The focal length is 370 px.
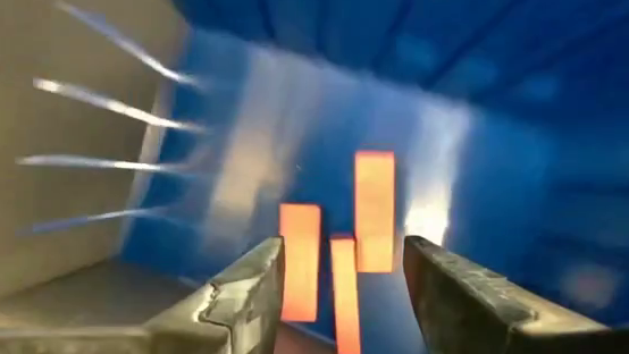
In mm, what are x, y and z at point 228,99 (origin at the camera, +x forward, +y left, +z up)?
(254, 59, 54)

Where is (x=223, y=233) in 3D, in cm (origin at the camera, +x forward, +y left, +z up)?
(24.5, 6.2, -3.8)

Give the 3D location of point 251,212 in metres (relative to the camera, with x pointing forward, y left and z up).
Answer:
(0.245, 0.042, -0.024)

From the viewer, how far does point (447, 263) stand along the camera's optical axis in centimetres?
8.2

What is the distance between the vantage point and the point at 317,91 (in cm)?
24.3

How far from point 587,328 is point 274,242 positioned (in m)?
0.069

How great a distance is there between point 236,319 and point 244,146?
197 millimetres

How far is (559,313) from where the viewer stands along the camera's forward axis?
0.197 ft

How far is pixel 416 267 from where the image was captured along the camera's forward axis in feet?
0.309

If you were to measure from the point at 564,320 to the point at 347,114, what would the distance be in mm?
198

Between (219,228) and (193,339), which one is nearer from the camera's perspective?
(193,339)

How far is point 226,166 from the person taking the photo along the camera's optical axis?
0.812 ft

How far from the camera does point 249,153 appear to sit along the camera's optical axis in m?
0.249

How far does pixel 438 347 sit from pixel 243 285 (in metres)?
0.047

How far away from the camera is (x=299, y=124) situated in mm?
246

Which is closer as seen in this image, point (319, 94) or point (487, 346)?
point (487, 346)

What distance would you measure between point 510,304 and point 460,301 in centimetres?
1.1

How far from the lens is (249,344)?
0.067 meters

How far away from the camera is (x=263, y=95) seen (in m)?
0.252

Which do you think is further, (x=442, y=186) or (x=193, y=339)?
(x=442, y=186)

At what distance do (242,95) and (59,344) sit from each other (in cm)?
23.2
